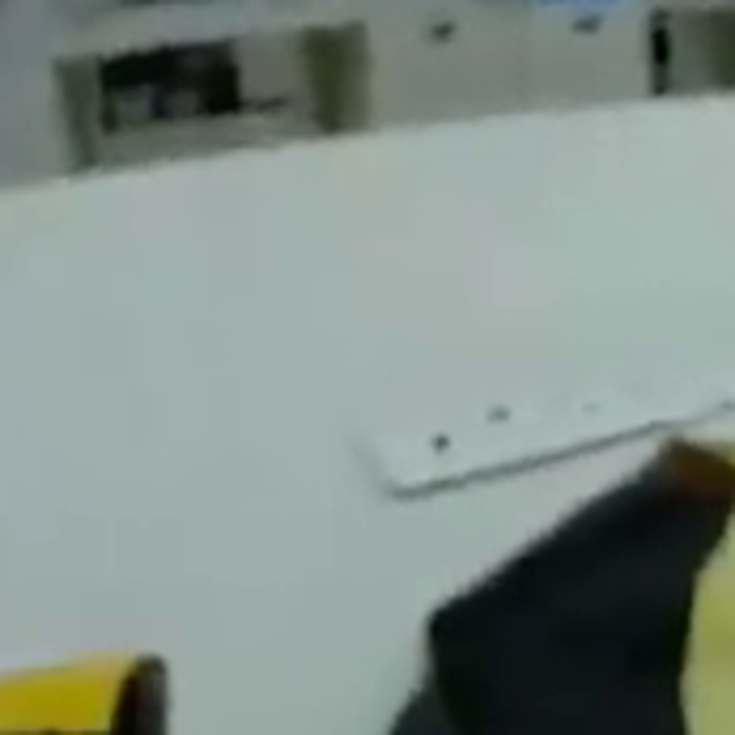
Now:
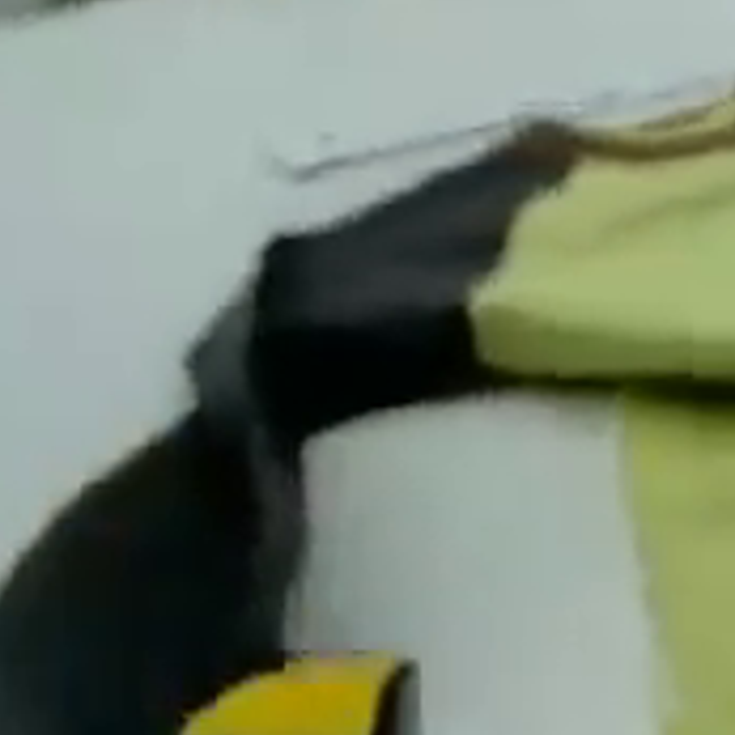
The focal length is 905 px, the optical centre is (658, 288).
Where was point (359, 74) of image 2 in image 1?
[448, 329]
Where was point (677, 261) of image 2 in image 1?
out of view
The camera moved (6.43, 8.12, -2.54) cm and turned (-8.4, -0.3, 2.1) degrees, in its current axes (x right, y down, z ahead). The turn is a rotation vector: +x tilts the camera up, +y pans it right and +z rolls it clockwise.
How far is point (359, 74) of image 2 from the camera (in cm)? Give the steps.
Match in image 1: (448, 329)
Lens distortion: too large to triangulate
Estimated depth: about 49.7 cm
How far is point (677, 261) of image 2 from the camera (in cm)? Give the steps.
Match in image 1: out of view, so can't triangulate
Estimated depth: about 29.5 cm
